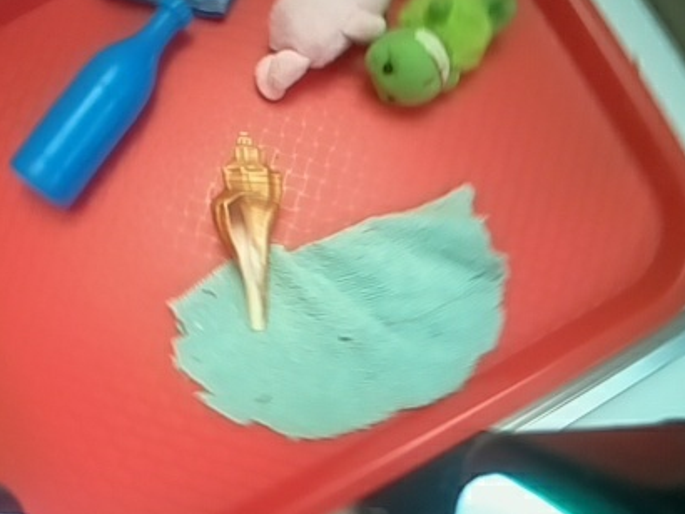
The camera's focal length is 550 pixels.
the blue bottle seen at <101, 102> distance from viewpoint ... 0.228 m
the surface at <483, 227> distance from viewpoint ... 0.267 m
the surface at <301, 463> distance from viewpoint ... 0.244 m
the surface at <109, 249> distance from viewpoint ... 0.243 m
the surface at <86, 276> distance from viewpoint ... 0.240 m
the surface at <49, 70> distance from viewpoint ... 0.249 m
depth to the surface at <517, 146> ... 0.276 m
